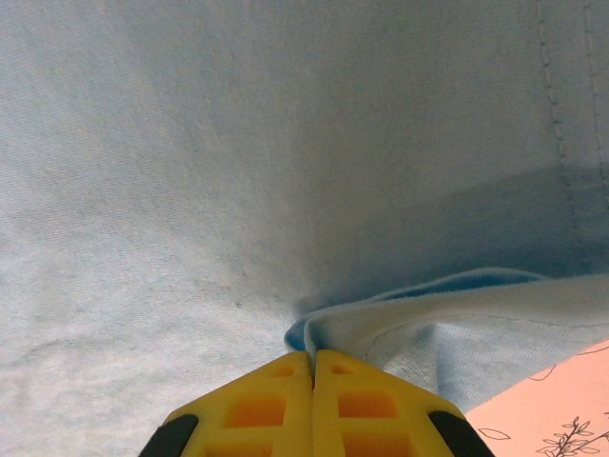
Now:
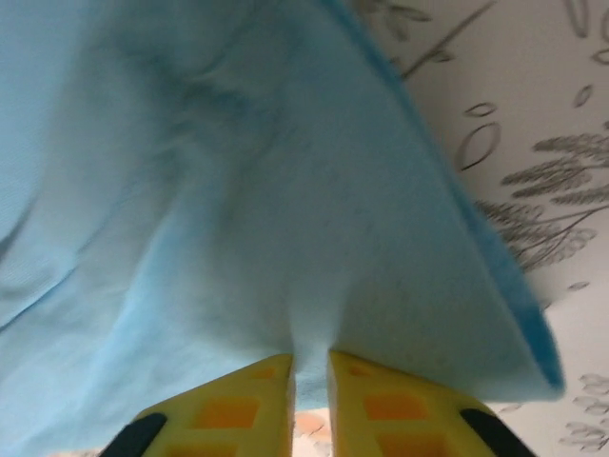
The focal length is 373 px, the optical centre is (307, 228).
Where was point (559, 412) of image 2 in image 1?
out of view
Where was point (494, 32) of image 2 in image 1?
out of view
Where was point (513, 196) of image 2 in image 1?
out of view
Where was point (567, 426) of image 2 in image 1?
out of view
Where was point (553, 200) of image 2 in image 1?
out of view
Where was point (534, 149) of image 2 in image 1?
out of view
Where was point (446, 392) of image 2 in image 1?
on the gripper
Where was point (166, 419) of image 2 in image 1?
on the gripper
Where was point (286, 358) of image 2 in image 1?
on the gripper
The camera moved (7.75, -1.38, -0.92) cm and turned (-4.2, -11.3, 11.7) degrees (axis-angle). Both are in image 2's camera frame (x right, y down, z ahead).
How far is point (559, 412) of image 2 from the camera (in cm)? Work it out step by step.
In image 1: out of view, so can't triangulate
Depth by eye ≈ 9.6 cm
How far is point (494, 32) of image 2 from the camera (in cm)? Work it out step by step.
In image 1: out of view, so can't triangulate
Depth by eye ≈ 5.2 cm
